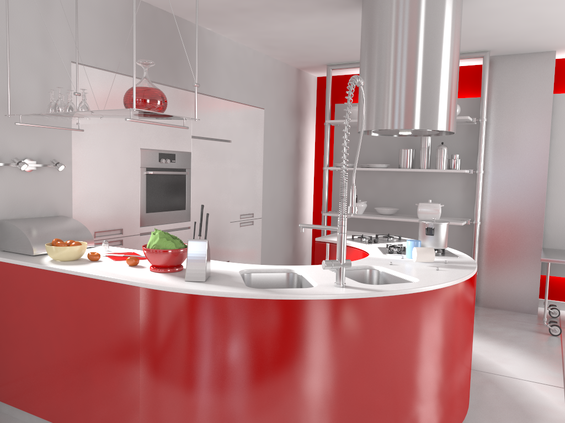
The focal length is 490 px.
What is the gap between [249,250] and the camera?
5117 mm

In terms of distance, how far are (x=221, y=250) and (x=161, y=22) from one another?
2078mm

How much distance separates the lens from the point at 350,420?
204 cm

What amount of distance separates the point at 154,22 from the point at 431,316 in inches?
116

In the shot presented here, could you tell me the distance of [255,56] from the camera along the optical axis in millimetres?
4985

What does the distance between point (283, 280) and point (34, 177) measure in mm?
1657

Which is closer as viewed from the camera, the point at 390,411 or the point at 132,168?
the point at 390,411

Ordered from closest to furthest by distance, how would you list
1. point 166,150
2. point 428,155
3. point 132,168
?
point 132,168, point 166,150, point 428,155

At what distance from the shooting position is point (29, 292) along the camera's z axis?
2.47m

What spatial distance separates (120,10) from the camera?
11.2 feet

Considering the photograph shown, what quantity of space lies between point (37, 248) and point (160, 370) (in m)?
1.10

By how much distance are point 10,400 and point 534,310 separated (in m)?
4.61

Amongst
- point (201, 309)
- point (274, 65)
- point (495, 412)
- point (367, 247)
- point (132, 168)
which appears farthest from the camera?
point (274, 65)

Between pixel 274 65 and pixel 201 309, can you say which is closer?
pixel 201 309

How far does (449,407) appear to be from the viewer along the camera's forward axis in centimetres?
237

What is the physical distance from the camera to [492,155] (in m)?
5.02

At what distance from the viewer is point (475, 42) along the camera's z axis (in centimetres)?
448

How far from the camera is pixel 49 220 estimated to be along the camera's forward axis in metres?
2.92

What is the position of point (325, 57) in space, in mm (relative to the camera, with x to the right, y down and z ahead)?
(457, -1649, 5231)

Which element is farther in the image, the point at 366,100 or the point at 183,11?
the point at 183,11

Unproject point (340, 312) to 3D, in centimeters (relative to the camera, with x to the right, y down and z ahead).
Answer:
(23, 41, 199)

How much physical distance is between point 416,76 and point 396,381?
5.92 ft

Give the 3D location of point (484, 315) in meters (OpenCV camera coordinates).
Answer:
(1.99, 1.03, 4.84)
